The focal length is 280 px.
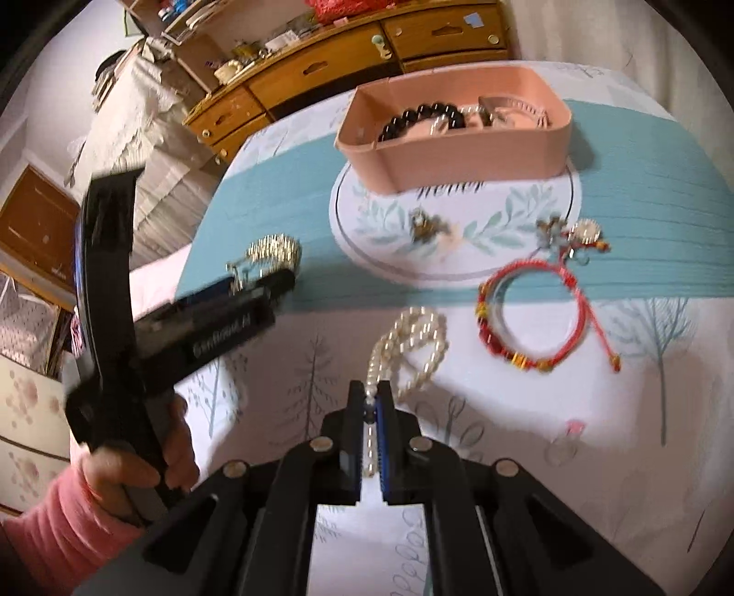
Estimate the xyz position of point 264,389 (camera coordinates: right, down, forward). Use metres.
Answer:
(-0.074, 0.052, 0.185)

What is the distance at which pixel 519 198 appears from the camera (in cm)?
16.0

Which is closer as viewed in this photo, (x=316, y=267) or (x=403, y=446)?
(x=403, y=446)

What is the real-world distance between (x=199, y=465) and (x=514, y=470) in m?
0.242

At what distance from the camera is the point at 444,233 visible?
17.3 cm

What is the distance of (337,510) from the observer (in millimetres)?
134

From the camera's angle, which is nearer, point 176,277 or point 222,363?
point 222,363

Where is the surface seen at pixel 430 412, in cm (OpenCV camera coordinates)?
(3.2, 5.1, 13.8)

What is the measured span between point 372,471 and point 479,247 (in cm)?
14.4

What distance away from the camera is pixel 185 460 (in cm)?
12.7

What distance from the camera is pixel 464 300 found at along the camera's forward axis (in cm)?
15.2

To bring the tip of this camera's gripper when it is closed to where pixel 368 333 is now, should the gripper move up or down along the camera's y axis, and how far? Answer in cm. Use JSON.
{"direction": "up", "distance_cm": 2.6}

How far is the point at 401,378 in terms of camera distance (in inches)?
5.92

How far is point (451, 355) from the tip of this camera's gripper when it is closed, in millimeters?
48

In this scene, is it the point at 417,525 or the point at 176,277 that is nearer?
the point at 417,525

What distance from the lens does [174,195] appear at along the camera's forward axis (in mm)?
1024

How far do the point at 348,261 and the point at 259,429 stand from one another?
135 mm

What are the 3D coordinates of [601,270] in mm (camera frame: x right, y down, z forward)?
(137, -26, 122)

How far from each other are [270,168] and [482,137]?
266 millimetres

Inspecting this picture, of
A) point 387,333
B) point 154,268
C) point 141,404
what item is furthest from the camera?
point 154,268

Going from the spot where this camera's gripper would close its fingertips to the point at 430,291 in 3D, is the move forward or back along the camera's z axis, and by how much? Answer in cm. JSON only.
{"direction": "forward", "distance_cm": 3.4}

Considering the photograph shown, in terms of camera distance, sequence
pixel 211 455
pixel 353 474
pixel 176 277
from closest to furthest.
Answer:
pixel 353 474 → pixel 211 455 → pixel 176 277

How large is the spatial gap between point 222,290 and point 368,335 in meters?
0.136

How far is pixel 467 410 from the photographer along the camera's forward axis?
0.131 meters

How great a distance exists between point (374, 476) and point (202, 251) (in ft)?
1.026

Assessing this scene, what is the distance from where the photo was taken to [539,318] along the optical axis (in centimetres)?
13.1

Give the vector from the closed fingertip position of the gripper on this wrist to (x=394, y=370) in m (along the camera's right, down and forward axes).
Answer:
(0.013, -0.006, 0.024)
